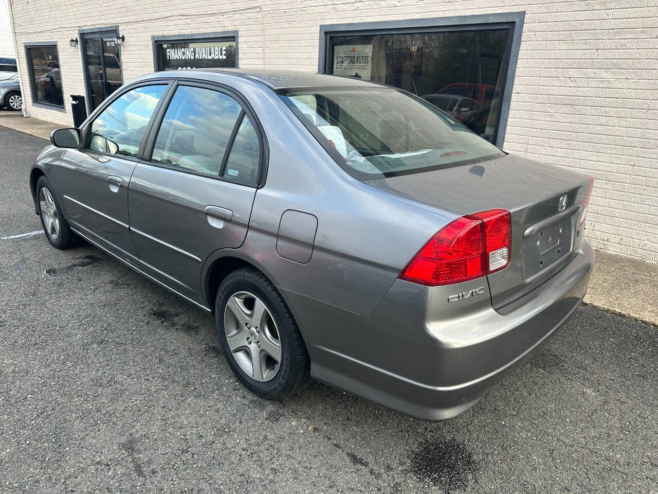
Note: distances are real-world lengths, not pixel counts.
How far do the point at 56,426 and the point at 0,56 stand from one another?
21903mm

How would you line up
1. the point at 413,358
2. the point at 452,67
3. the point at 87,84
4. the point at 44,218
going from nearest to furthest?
the point at 413,358 → the point at 44,218 → the point at 452,67 → the point at 87,84

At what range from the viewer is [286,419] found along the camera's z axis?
2.54 m

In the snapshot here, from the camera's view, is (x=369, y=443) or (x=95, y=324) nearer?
(x=369, y=443)

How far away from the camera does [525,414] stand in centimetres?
262

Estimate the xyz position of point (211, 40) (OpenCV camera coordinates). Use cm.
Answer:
(-216, -380, 920)

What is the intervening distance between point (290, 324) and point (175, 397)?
2.78 ft

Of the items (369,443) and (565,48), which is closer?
(369,443)

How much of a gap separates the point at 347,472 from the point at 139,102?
2708 millimetres

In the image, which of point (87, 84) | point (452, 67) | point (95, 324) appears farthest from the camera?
point (87, 84)

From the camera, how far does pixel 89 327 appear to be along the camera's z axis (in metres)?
3.35

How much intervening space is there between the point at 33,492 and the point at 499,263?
6.92 ft

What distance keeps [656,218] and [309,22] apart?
510cm

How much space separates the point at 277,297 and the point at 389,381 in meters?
0.66

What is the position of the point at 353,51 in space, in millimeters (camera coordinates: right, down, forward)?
(348, -2730, 6965)

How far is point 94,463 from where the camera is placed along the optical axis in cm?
220

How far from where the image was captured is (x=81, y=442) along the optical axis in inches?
91.3

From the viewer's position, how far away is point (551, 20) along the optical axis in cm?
500

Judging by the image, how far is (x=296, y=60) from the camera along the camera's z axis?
24.7ft

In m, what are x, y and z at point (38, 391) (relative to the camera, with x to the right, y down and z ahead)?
(-1.55, 0.77, 2.67)

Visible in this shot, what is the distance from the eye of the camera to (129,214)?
329 cm

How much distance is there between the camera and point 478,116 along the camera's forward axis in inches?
237

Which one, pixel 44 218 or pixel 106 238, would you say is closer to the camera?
pixel 106 238
